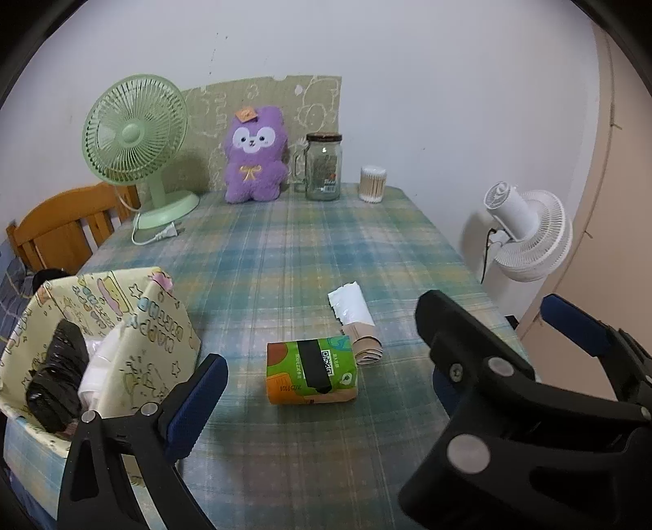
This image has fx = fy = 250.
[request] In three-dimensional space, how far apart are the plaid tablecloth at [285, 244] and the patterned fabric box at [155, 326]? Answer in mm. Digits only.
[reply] 253
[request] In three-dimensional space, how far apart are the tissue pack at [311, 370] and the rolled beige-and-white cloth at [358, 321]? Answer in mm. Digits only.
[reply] 75
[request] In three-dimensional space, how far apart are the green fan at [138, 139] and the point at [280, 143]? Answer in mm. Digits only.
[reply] 293
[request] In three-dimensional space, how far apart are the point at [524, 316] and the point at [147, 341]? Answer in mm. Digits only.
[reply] 1485
